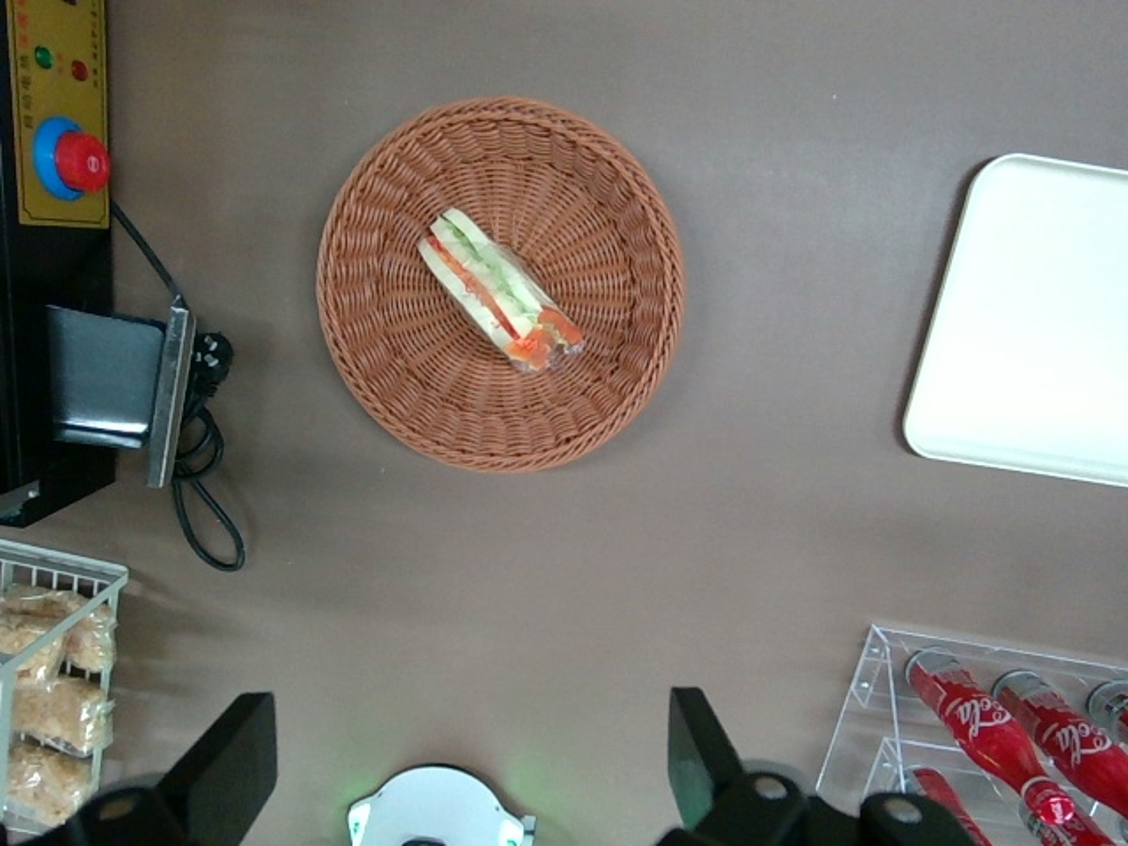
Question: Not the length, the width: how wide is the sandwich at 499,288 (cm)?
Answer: 5.5 cm.

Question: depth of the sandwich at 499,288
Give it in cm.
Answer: 54.2 cm.

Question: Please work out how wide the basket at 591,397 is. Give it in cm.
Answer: 29.7 cm.

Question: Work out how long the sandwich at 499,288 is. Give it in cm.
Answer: 15.0 cm.

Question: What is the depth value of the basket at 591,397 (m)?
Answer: 0.599 m.

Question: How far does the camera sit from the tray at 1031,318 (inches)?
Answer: 23.8 in.

